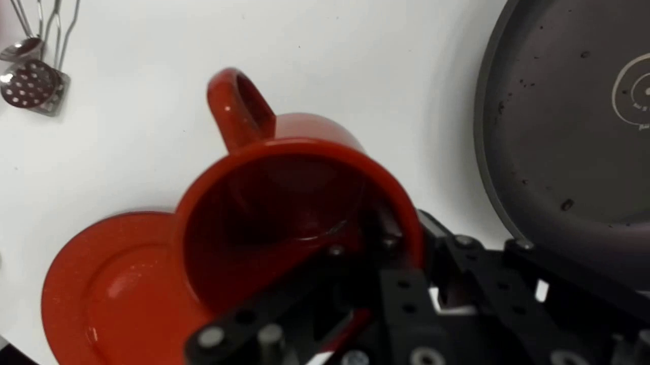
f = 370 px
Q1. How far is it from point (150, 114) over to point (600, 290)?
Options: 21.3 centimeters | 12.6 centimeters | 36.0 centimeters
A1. 36.0 centimeters

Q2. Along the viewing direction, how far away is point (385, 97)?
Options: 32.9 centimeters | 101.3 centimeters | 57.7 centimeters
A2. 32.9 centimeters

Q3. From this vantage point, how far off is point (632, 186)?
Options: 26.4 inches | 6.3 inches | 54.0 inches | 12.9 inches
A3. 12.9 inches

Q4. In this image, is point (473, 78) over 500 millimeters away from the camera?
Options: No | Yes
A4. No

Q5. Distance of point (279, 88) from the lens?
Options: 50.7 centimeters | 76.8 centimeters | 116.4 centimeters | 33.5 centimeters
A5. 33.5 centimeters

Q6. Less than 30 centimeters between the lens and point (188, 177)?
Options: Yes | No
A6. No

